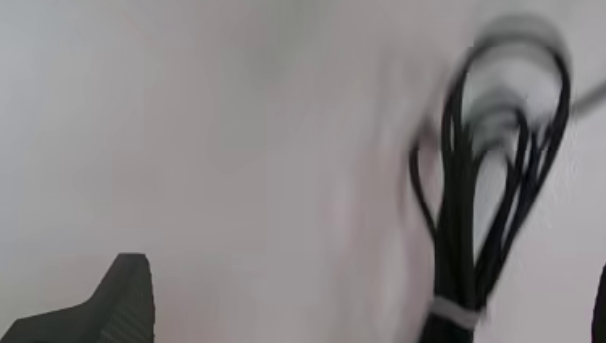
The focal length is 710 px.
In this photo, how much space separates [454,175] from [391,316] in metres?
0.05

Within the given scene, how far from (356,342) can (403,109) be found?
3.03 inches

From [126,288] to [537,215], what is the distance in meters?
0.16

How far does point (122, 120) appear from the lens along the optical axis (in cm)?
20.8

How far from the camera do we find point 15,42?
20.2 centimetres

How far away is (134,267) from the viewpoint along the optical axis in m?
0.14

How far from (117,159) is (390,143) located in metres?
0.09

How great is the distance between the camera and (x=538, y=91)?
24.5cm

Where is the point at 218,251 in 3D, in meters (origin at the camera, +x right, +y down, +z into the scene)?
(-0.025, 0.024, 0.214)

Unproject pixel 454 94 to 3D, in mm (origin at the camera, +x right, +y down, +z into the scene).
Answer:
(50, -25, 234)

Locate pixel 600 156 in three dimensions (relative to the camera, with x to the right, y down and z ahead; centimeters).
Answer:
(10.7, -0.5, 25.1)

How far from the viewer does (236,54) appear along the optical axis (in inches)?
8.60

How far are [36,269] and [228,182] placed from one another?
0.197 feet

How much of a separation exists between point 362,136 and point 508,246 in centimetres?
6.2

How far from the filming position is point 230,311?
213 mm

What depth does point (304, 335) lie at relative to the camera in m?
0.22

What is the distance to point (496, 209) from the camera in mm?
237

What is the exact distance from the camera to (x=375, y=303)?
0.740 ft
